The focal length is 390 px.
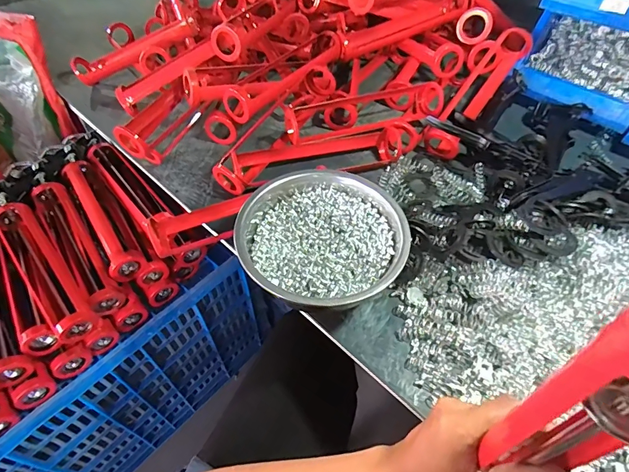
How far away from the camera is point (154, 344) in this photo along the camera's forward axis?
67.1 centimetres

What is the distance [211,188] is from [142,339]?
0.280 metres

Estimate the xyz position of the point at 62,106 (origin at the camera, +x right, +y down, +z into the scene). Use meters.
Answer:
(-0.517, -0.265, 0.762)

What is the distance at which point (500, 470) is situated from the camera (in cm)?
24.6

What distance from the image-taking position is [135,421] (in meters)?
0.754

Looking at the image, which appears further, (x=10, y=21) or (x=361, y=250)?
(x=10, y=21)

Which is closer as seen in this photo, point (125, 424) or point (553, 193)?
point (553, 193)

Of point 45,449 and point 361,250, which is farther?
point 45,449

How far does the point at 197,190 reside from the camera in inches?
22.67

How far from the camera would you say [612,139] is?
637mm

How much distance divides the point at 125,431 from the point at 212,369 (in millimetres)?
217

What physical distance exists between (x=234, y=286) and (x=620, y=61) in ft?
2.455

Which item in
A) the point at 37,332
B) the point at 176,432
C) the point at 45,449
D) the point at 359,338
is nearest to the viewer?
the point at 359,338

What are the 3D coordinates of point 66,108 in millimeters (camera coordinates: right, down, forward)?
(-512, -263, 766)

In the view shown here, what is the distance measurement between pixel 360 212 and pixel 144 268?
35.5 cm

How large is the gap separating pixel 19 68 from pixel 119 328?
561mm

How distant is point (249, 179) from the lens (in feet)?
1.885

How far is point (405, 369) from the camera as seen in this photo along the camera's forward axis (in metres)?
0.409

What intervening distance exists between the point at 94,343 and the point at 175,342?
154mm

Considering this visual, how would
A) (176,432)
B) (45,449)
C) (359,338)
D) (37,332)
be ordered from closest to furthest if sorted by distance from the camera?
(359,338) → (37,332) → (45,449) → (176,432)

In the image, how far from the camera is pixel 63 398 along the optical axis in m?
0.564

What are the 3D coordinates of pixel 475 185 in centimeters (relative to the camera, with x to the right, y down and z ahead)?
(22.5, -7.1, 56.4)

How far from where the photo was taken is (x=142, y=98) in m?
0.652
